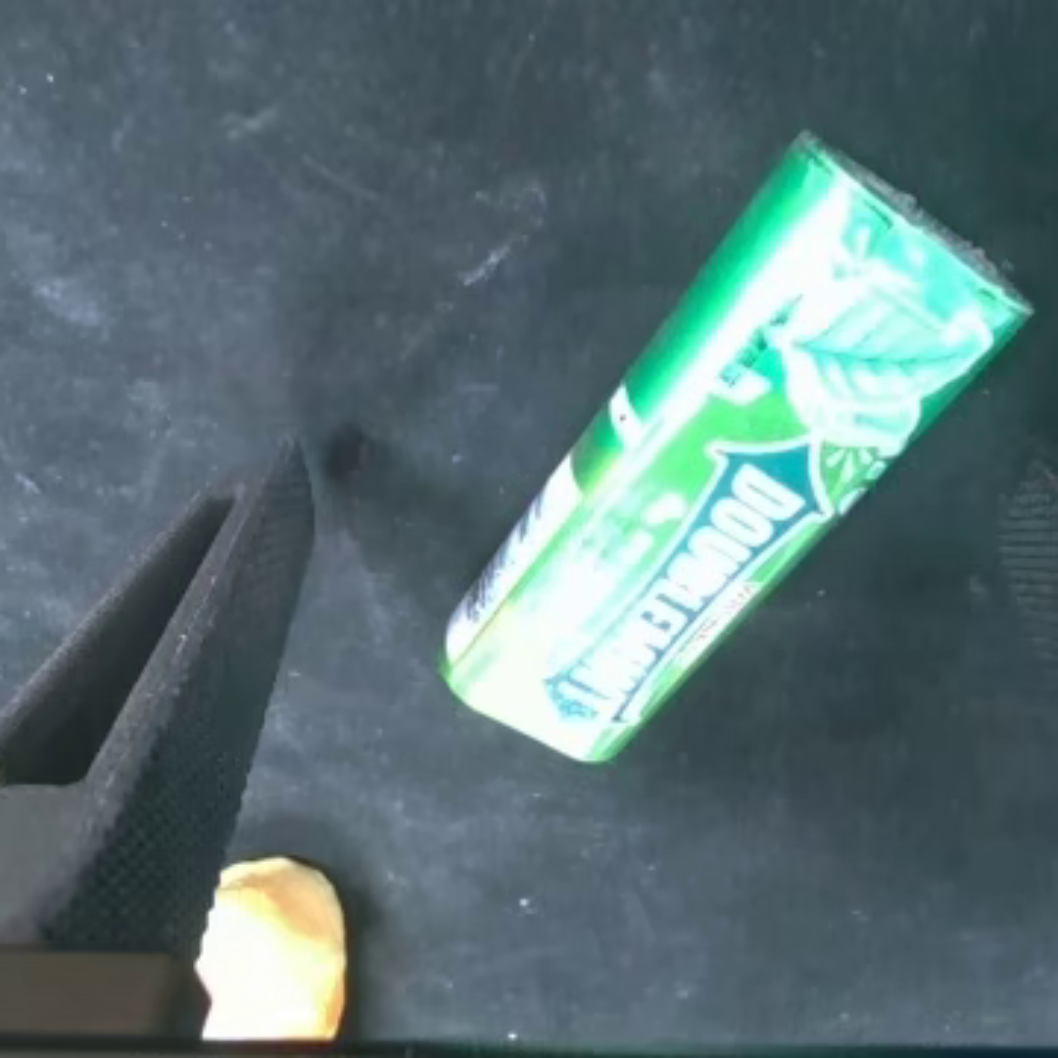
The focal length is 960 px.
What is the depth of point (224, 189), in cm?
10.9
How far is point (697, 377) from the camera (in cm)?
10.1
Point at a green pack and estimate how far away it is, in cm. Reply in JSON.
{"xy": [844, 312], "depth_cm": 9.5}
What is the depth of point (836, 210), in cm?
9.1
